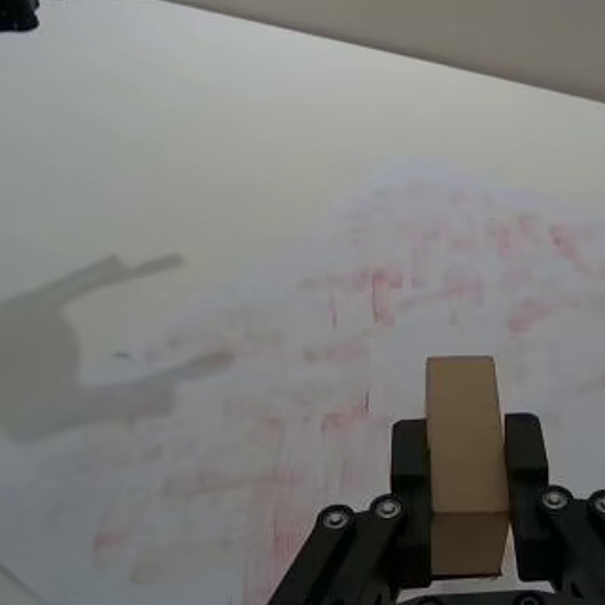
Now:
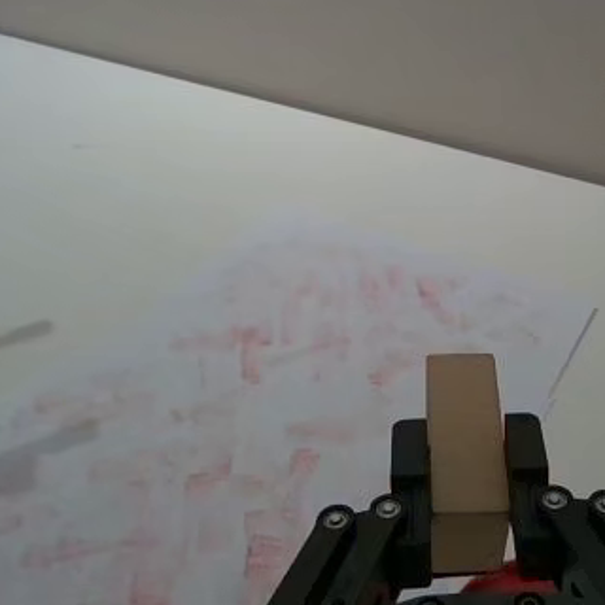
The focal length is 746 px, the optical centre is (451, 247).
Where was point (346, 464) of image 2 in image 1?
hidden
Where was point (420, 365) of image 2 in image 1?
[560, 314]
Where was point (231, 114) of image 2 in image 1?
[347, 61]
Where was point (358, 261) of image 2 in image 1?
[486, 207]
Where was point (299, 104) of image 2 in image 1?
[415, 52]
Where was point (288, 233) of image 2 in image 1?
[412, 177]
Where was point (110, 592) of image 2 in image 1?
[252, 528]
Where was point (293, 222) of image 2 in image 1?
[417, 166]
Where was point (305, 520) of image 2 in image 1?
hidden
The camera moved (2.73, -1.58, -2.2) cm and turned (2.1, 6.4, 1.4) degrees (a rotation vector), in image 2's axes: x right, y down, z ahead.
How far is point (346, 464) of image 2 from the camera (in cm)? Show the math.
Match in image 1: hidden, so can't triangulate
Depth ~ 30.7 cm
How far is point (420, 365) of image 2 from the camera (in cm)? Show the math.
Match in image 1: (560, 314)
Lens distortion: small
Corrected for the turn = (560, 314) rotated by (-2.1, -6.4, -1.4) degrees = (478, 339)
Parallax in x = 478 - 420 = 58 px
Pixels from centre = 478 - 451 = 27 px
Depth = (focal length * move right - pixels from centre * move ahead) / parallax = (746 * 2.73 - 27 * (-2.2)) / 58 = (2036.58 - (-59.4)) / 58 = 2095.98 / 58 = 36.1 cm
